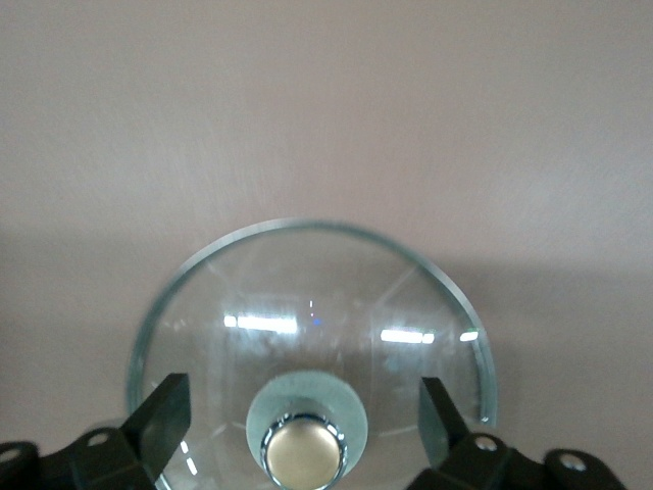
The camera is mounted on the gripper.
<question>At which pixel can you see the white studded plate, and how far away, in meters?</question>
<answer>I can't find the white studded plate in this picture.</answer>
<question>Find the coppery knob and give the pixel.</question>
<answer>x=302, y=449</answer>
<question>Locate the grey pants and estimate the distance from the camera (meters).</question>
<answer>I don't see any grey pants in this image.</answer>
